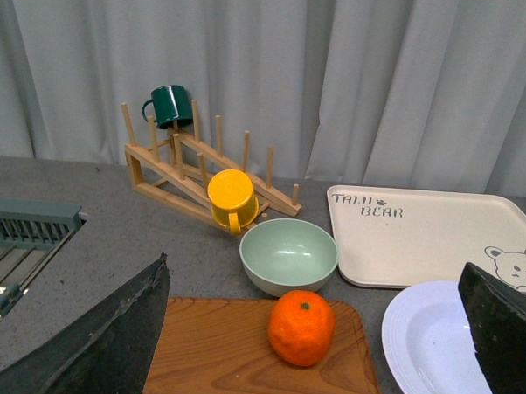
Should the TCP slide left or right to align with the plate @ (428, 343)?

right

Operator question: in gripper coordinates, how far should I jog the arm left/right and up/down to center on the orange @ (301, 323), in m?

0.013 m right, 0.211 m down

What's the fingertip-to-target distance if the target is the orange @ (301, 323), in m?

0.271 m

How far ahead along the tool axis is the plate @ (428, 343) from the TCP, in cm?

20.4 cm

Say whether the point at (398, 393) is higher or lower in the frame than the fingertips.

lower

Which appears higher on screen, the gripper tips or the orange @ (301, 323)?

the gripper tips

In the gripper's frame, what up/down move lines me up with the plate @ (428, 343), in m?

0.286 m down

